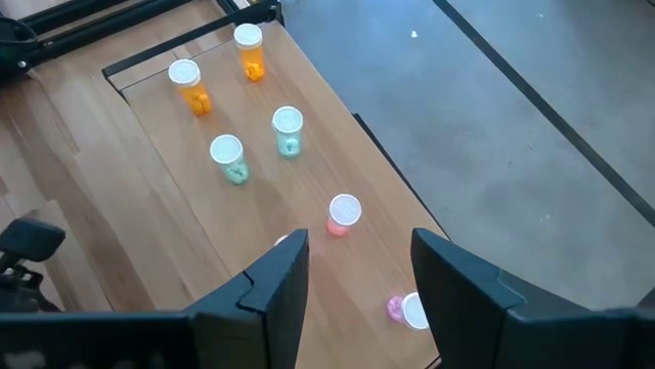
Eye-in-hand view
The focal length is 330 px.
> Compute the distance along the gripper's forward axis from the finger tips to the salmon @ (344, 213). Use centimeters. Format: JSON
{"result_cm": 15.0}
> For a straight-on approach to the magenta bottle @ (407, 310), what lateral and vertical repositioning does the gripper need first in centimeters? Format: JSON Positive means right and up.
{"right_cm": 4.5, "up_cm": -12.0}
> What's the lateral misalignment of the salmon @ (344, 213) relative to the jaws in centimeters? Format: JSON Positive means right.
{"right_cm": -0.3}
